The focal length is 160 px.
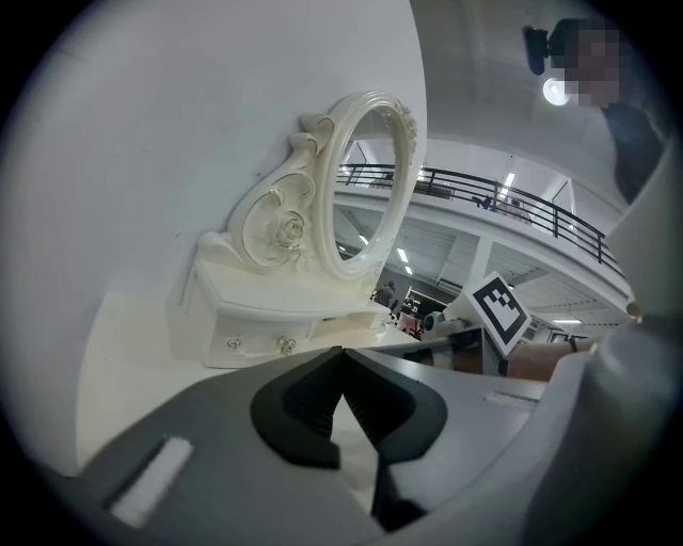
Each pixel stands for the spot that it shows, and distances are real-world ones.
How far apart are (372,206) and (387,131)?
3058mm

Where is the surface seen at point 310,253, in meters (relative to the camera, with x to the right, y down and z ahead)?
(-0.071, -0.043, 0.359)

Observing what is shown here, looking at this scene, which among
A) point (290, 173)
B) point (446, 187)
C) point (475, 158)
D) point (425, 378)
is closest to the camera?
point (425, 378)

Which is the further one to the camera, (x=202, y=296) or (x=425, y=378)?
(x=202, y=296)

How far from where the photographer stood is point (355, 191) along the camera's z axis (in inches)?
138.43

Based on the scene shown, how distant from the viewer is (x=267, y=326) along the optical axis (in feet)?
0.547

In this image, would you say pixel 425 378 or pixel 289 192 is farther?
pixel 289 192

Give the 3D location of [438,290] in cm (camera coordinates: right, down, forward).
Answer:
(318.1, 60.1, 481.5)

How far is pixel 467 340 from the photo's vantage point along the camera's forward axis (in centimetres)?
10.5

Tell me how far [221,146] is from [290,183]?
0.416 feet

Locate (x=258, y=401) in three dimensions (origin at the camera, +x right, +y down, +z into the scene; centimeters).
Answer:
(-3.1, 4.9, 4.8)

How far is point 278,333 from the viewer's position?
18.4cm

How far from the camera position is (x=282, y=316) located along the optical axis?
0.540ft

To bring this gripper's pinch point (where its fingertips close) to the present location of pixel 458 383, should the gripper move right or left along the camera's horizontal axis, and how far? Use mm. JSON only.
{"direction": "right", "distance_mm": 45}

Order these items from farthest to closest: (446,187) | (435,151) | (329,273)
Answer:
1. (435,151)
2. (446,187)
3. (329,273)

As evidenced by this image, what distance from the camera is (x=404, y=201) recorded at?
2.501 ft

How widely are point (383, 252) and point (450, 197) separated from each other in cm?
318.5

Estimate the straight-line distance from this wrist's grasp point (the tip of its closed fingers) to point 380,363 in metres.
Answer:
0.032

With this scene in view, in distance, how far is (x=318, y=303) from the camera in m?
0.274

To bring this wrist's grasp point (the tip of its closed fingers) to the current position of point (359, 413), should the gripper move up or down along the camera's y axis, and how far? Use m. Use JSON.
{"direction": "down", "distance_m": 0.038}

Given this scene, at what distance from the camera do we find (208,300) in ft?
0.430

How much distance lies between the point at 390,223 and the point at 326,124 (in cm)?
53.3

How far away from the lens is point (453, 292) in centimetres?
444.1

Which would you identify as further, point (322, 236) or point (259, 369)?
point (322, 236)

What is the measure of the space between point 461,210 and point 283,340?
11.086 feet

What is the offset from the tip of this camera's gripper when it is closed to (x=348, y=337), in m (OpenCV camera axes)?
(0.013, 0.135, 0.334)

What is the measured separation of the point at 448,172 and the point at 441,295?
3.657 m
